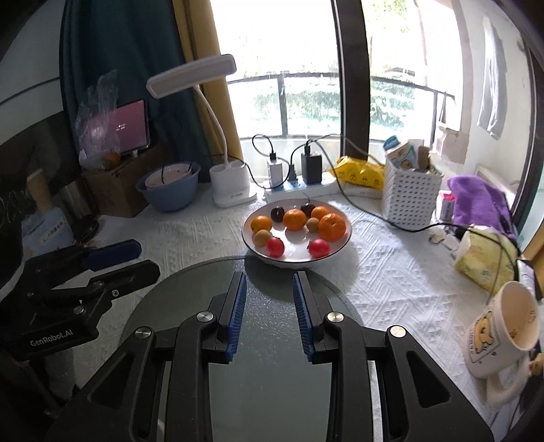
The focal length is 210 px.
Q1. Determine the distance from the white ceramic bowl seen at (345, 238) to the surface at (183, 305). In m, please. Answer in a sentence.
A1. The vector from the white ceramic bowl seen at (345, 238) to the surface at (183, 305) has a length of 0.252m.

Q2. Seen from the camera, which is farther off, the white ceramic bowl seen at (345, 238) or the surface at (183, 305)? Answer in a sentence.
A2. Of the white ceramic bowl seen at (345, 238) and the surface at (183, 305), the one with the larger depth is the white ceramic bowl seen at (345, 238).

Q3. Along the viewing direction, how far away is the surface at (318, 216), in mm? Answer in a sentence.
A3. Along the camera's viewing axis, the surface at (318, 216) is 357mm out.

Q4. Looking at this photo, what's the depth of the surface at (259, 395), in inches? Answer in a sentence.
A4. Seen from the camera, the surface at (259, 395) lies at a depth of 6.1in.

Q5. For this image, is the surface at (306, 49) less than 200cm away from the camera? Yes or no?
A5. Yes

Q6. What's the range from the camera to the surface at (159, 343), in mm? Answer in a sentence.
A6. In camera coordinates, the surface at (159, 343) has a depth of 64mm.

